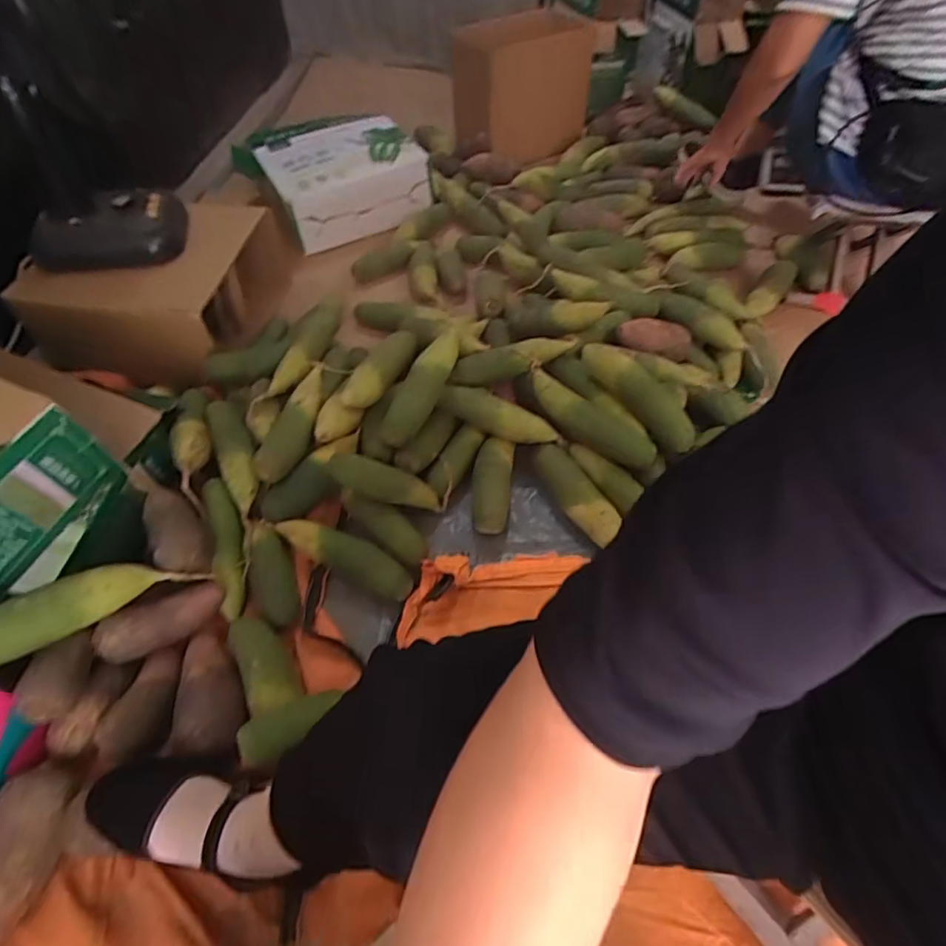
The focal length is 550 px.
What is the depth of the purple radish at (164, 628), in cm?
67.2
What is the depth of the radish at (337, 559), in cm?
77.3
